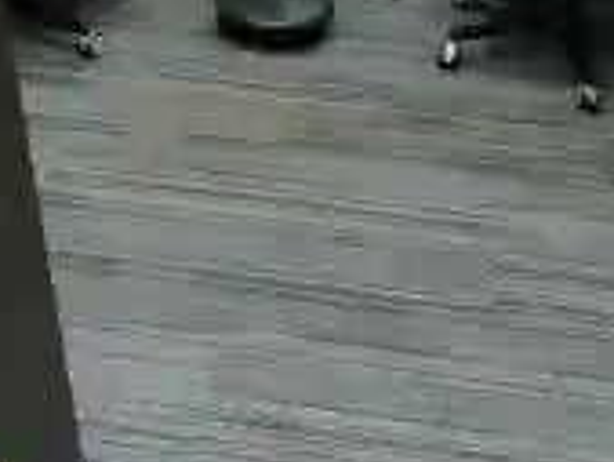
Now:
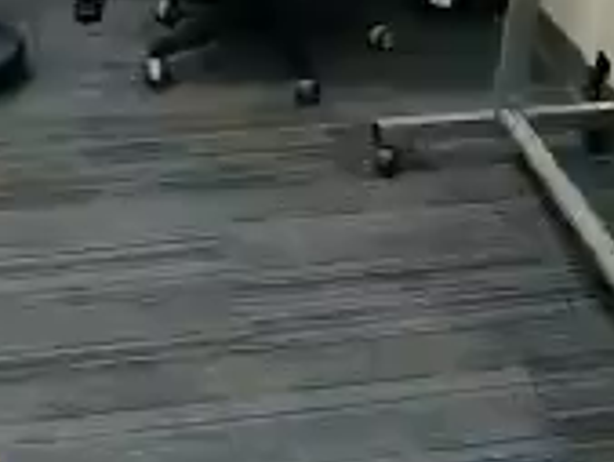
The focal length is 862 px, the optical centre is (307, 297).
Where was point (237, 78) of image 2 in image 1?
[525, 73]
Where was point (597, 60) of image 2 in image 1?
out of view
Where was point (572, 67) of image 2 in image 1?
out of view
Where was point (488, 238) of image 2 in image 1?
out of view
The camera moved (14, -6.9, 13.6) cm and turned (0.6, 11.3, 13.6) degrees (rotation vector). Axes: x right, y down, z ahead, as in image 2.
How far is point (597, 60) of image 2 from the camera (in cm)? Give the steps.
Same point in image 1: out of view, so can't triangulate
Estimated depth ≈ 195.7 cm
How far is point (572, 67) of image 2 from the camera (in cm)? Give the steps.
Same point in image 1: out of view, so can't triangulate
Estimated depth ≈ 208.3 cm
